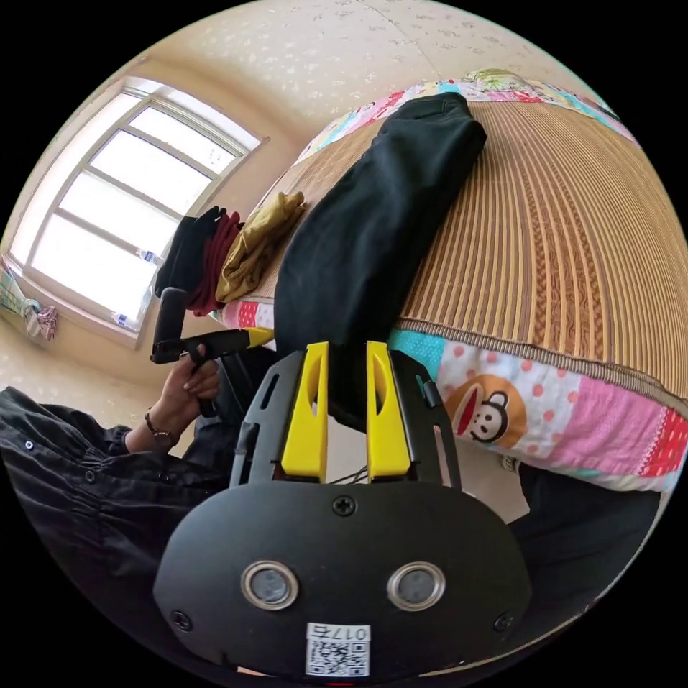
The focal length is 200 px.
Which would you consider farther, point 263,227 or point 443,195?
point 263,227

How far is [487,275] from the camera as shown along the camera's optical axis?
0.465 feet

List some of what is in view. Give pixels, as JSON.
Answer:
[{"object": "mat", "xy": [558, 228]}, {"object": "window", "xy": [121, 214]}]

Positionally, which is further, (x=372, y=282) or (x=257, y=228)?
(x=257, y=228)

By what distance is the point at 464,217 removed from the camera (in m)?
0.170

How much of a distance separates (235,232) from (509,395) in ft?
2.168

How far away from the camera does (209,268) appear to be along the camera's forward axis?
456 mm

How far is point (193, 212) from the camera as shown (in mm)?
993

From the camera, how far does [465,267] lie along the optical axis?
0.515 ft

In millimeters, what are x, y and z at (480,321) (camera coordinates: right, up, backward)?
(105, 18, -135)

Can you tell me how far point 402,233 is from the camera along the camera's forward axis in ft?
0.544

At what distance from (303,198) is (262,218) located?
0.111 m

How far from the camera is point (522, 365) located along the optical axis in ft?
0.353

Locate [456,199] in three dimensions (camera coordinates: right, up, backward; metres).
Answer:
(0.132, 0.172, -0.181)

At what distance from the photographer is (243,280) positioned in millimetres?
370

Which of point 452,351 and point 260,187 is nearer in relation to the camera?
point 452,351

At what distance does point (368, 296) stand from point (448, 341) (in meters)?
0.076

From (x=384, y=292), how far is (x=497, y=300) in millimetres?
97
